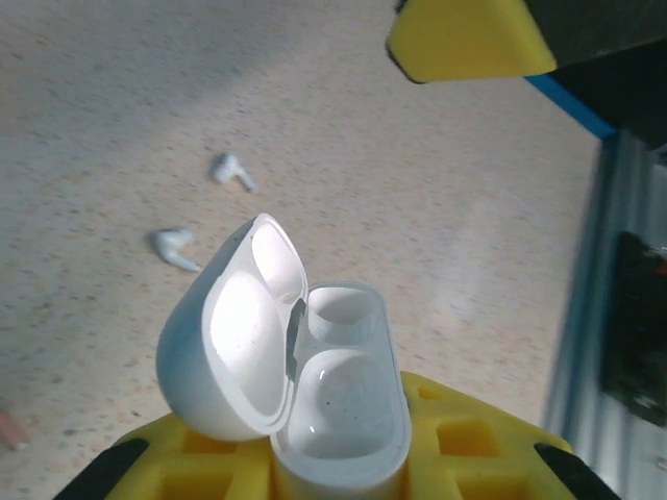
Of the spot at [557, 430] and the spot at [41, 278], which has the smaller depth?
The nearer one is the spot at [41, 278].
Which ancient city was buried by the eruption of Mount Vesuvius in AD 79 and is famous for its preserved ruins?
Pompeii
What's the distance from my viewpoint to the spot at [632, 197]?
The camera is 0.493 m from the spot at [632, 197].
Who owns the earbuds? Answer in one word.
Unknown
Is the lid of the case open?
Yes, it's open.
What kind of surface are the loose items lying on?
A pale, speckled surface
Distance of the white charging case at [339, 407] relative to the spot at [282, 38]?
Around 0.389 m, point to point.
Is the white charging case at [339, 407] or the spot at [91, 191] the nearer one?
Pretty sure it's the white charging case at [339, 407].
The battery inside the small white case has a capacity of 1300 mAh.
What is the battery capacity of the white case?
The white case's battery has a capacity of 1300 mAh.
